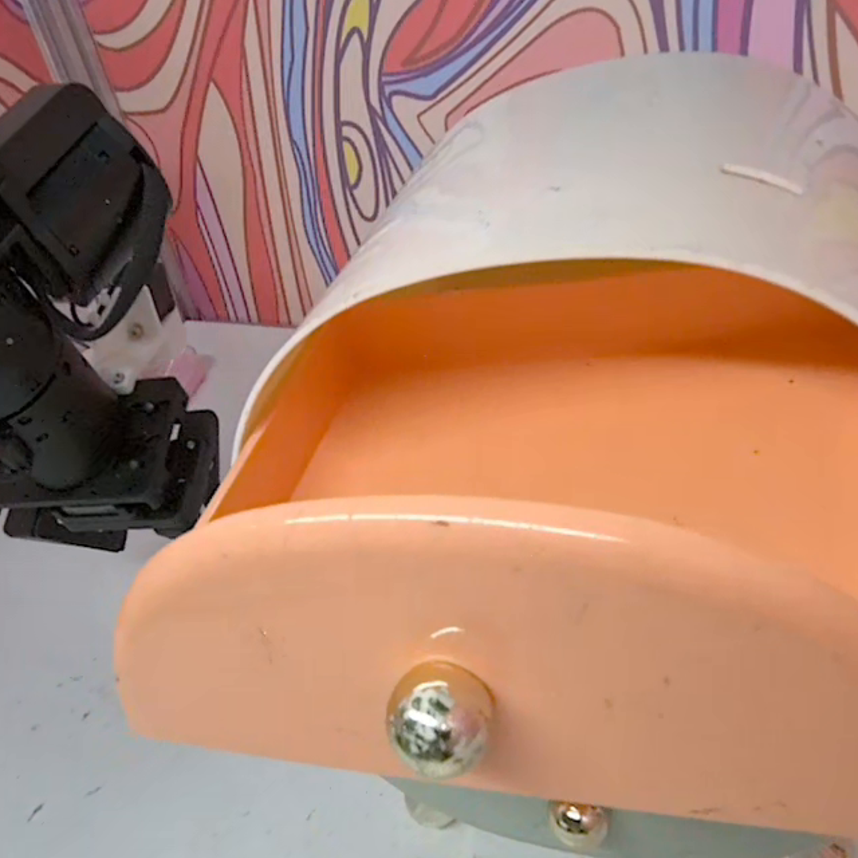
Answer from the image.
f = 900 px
Check whether the width of the round gold knob located at [439, 700] is under 50 millimetres.
=> Yes
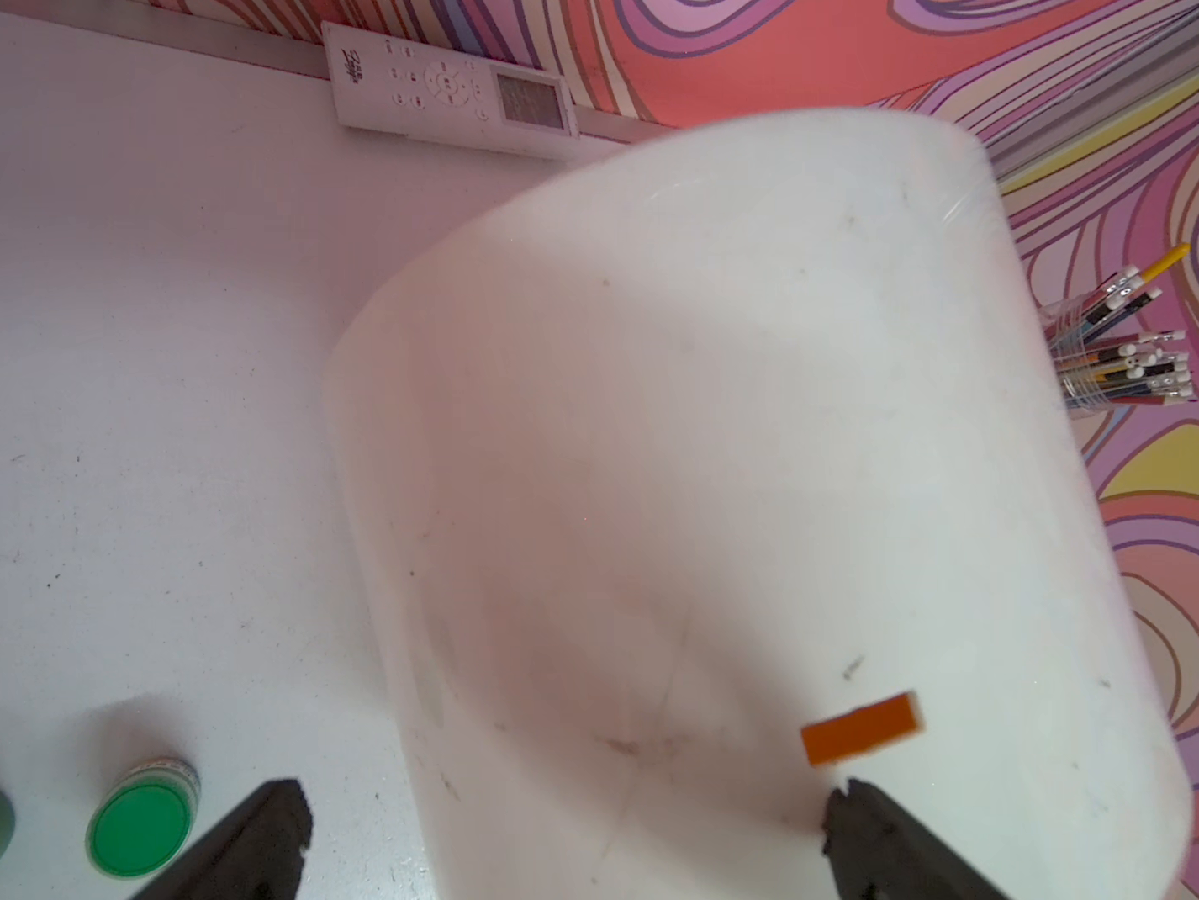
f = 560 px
Check whether the width of the white remote is under 100 millimetres.
=> Yes
